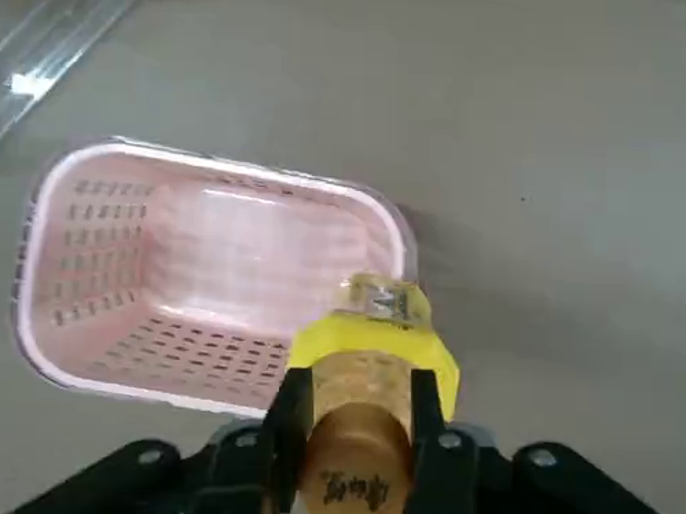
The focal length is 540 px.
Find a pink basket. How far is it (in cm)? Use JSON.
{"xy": [173, 271], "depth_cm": 57.4}
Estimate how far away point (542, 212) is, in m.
0.605
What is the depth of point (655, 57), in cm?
60.5
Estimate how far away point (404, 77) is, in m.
0.587
